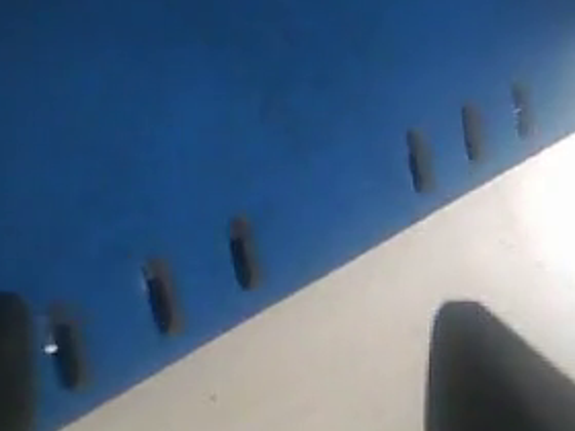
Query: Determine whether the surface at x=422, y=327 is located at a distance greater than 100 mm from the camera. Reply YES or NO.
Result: YES
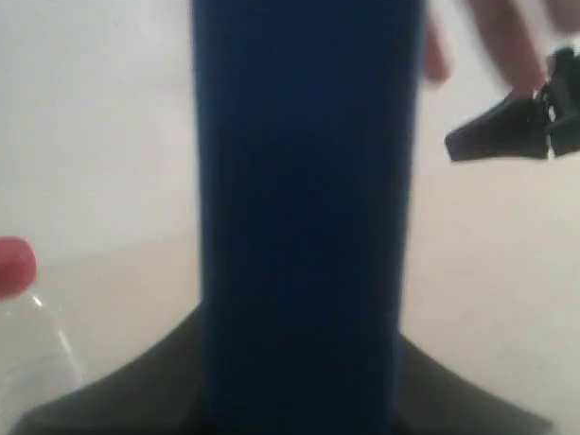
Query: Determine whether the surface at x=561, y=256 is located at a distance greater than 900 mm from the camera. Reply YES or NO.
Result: NO
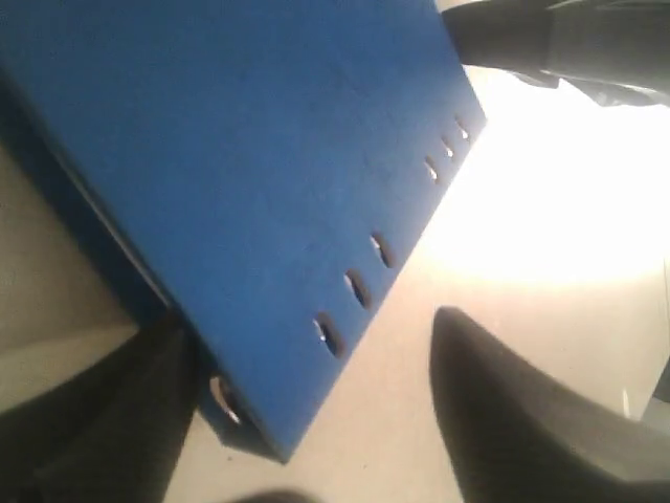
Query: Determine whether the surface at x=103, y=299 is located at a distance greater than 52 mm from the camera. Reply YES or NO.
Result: YES
